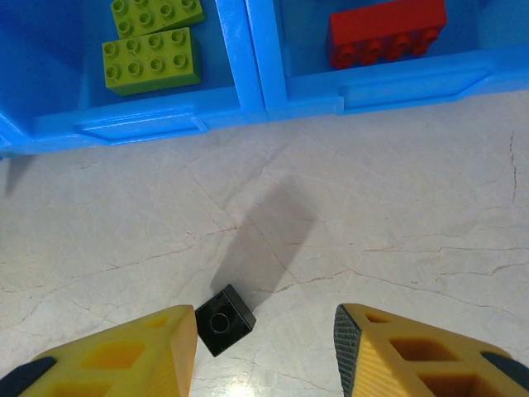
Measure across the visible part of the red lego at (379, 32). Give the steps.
Actual span ~ 6.5 cm
Edges: (328, 42), (446, 21)
Apparent span = sqrt((446 - 328)**2 + (42 - 21)**2) = 120 px
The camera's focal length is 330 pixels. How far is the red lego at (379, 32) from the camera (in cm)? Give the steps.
Distance = focal length * actual span / apparent span = 330 * 6.5 / 120 = 17.9 cm
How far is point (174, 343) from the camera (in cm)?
7.1
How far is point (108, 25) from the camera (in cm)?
24.5
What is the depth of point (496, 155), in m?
0.208
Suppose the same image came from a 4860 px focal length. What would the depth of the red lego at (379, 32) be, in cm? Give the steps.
Distance = focal length * actual span / apparent span = 4860 * 6.5 / 120 = 263.2 cm
